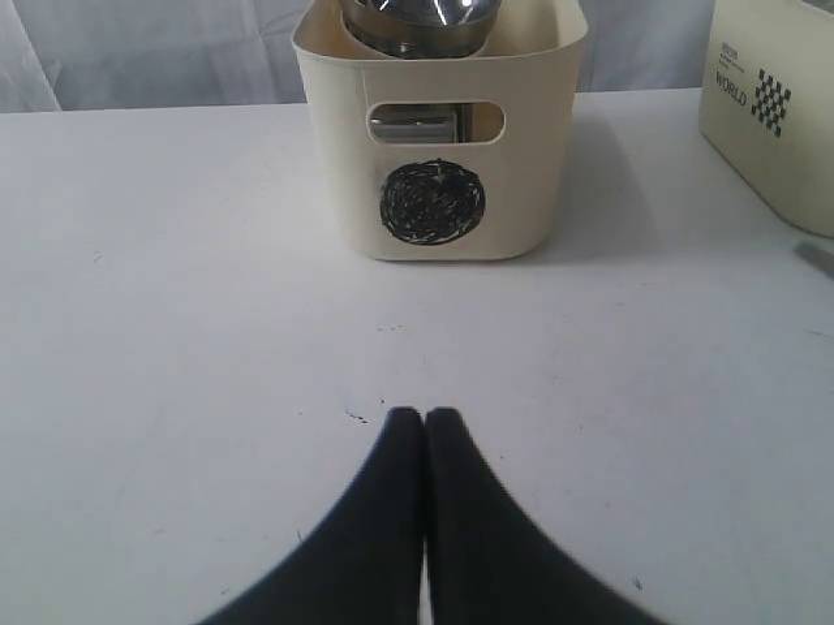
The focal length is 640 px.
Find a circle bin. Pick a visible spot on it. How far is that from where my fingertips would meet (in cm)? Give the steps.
Where the fingertips would meet: at (423, 454), depth: about 12.0 cm
Circle bin: at (456, 194), depth: about 40.3 cm
Forward = object depth - fingertip depth = 40.3 - 12.0 = 28.3 cm
Right of the fingertips: about 2.5 cm
Down from the fingertips: about -8.8 cm
Straight-line distance = sqrt(forward^2 + right^2 + down^2) = sqrt(28.3^2 + 2.5^2 + (-8.8)^2) = 29.7 cm
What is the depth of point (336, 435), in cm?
31.9
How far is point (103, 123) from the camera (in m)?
0.677
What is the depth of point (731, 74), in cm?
50.9
